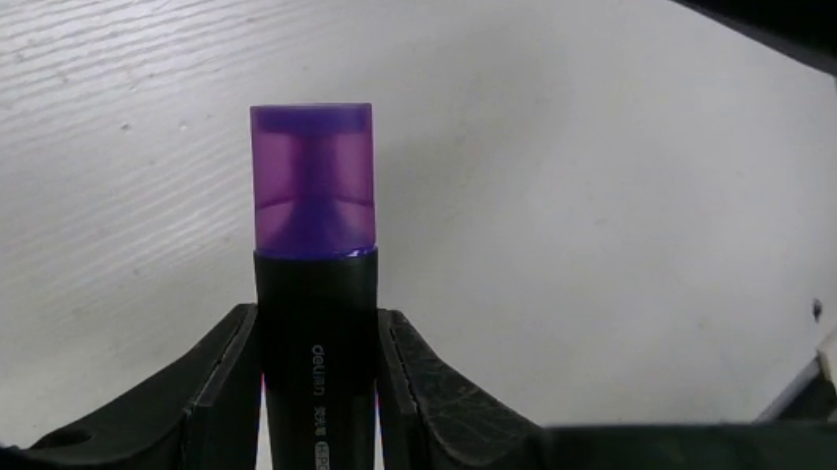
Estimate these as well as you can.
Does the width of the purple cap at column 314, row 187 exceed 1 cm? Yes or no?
Yes.
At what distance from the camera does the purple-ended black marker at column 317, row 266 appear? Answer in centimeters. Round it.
13 cm.
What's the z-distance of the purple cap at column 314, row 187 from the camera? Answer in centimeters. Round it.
13 cm.
